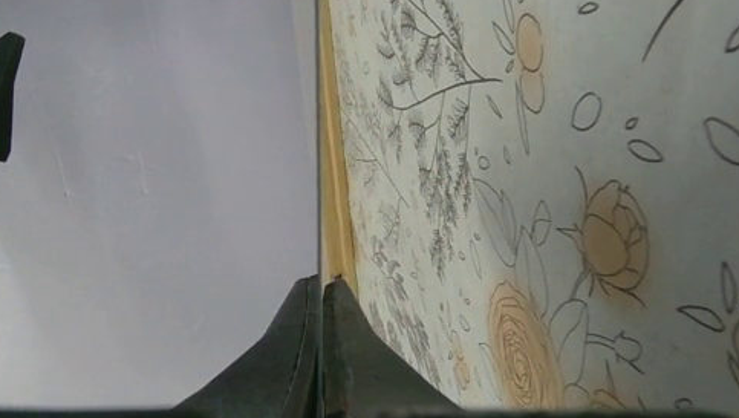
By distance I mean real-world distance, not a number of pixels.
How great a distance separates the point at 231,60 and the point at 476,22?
421 millimetres

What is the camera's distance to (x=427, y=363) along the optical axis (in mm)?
246

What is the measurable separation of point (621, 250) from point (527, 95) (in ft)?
0.118

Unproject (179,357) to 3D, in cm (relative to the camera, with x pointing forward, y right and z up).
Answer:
(66.9, -19.6, -15.3)

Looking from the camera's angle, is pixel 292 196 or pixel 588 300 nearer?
pixel 588 300

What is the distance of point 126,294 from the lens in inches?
24.32

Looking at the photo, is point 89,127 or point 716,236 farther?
point 89,127

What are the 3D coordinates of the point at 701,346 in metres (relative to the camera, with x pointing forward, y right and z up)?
(0.085, 0.041, -0.017)

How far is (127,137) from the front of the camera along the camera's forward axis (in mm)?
543

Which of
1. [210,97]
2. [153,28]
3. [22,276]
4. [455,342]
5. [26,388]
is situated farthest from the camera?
[26,388]

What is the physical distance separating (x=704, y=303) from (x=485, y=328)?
0.090 metres

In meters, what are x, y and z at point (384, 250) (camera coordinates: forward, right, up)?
(0.293, 0.006, -0.018)

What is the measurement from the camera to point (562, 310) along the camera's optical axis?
4.86 inches

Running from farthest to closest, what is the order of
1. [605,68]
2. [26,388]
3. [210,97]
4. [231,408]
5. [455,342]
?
[26,388] > [210,97] > [455,342] > [605,68] > [231,408]

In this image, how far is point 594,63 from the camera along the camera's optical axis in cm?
9.8

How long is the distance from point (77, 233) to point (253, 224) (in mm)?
157

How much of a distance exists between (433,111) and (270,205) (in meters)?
0.437

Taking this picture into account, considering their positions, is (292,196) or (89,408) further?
(89,408)

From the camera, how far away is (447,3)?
0.514ft

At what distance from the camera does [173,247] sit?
1.982 ft

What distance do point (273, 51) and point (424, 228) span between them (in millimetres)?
358

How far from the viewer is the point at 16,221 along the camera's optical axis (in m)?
0.557

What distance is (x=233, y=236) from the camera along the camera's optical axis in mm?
612
